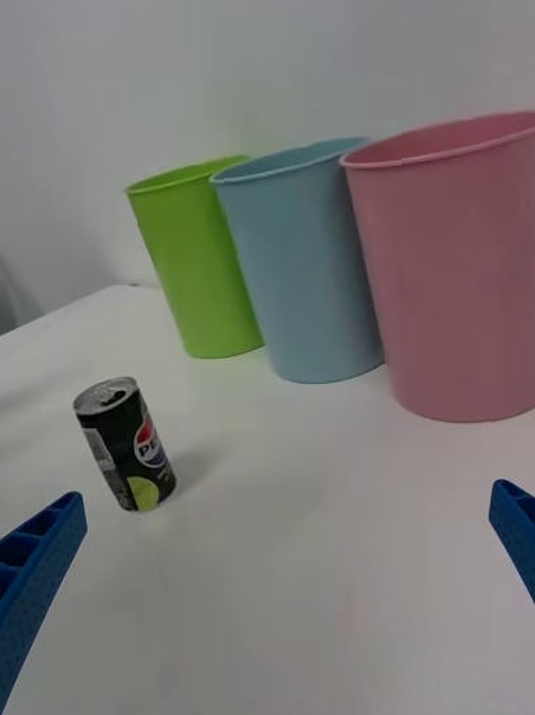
can in frame = 1.
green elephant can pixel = No green elephant can in view.
camera range to the spot at (395,180) = 37.2 cm.
